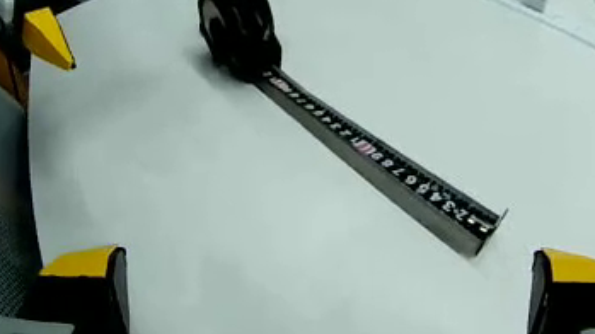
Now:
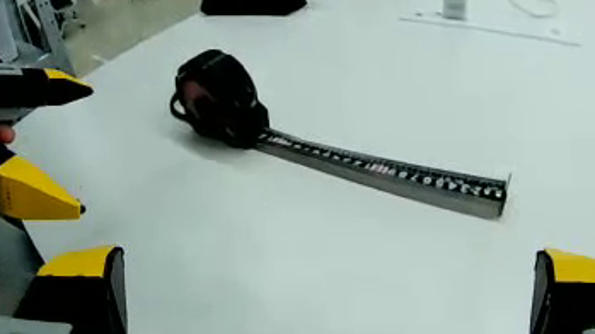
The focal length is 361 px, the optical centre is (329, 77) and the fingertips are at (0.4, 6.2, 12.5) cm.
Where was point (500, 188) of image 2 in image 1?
[488, 222]
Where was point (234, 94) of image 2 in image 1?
[244, 22]
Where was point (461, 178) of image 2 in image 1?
[450, 192]
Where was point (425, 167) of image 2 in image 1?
[415, 164]
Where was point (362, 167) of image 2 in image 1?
[349, 139]
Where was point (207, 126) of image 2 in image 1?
[217, 50]
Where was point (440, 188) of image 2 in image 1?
[421, 194]
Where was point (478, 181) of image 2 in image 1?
[467, 203]
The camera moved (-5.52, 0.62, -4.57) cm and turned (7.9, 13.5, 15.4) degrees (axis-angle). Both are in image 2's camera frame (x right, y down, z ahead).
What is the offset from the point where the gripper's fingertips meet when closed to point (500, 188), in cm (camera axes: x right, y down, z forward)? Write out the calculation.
In image 1: (488, 222)
Lens distortion: large, but it mostly cancels out here
Without the rotation = (488, 222) rotated by (-7.9, -13.5, -15.4) degrees = (439, 231)
Parallax in x = 439 - 500 = -61 px
Pixels from centre = 439 - 329 = 110 px
Depth = (focal length * move right - pixels from centre * move ahead) / parallax = (361 * (-5.52) - 110 * (-4.57)) / (-61) = (-1992.72 - (-502.7)) / (-61) = -1490.02 / (-61) = 24.4 cm
Right of the camera: about 12.9 cm
Down from the camera: about 8.4 cm
From the fingertips = (right, down, depth) - fingertips = (12.9, 8.4, 24.4) - (0.4, 6.2, 12.5) = (12.5, 2.2, 11.9) cm
Between the fingers? no
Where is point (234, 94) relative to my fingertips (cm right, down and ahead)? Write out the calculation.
In image 1: (244, 22)
Lens distortion: small
Without the rotation = (244, 22) rotated by (-7.9, -13.5, -15.4) degrees = (143, 108)
Parallax in x = 143 - 234 = -91 px
Pixels from centre = 143 - 329 = -186 px
Depth = (focal length * move right - pixels from centre * move ahead) / parallax = (361 * (-5.52) - (-186) * (-4.57)) / (-91) = (-1992.72 - 850.02) / (-91) = -2842.74 / (-91) = 31.2 cm
Right of the camera: about -8.5 cm
Down from the camera: about 1.5 cm
From the fingertips = (right, down, depth) - fingertips = (-8.5, 1.5, 31.2) - (0.4, 6.2, 12.5) = (-8.9, -4.7, 18.7) cm
Between the fingers? no
